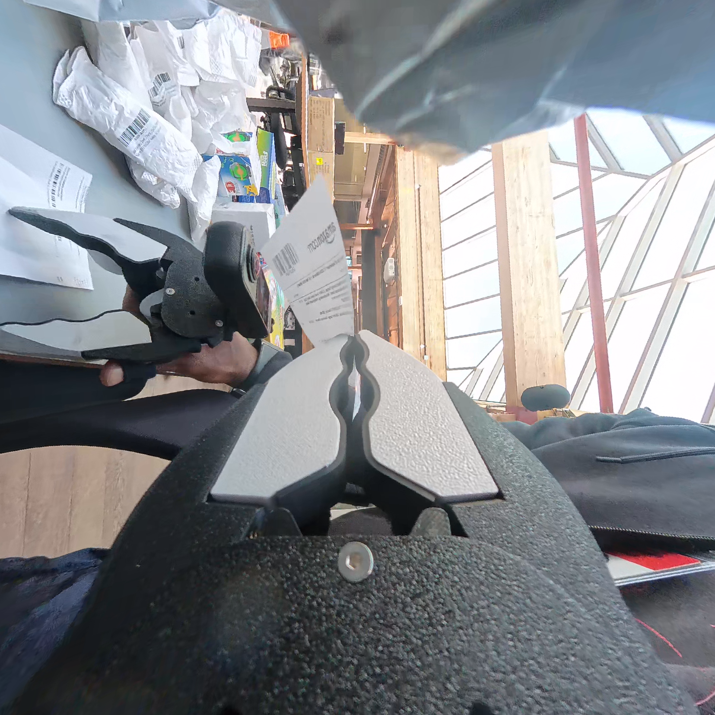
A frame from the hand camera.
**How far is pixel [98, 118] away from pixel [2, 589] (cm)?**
41.5 cm.

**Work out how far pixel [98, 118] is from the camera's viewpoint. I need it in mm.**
266 mm.

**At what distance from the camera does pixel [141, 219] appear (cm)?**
35.5 cm.

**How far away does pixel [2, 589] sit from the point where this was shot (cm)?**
25.5 cm.

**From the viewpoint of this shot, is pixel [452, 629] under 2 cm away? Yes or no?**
No.

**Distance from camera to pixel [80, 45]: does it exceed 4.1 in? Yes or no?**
Yes.

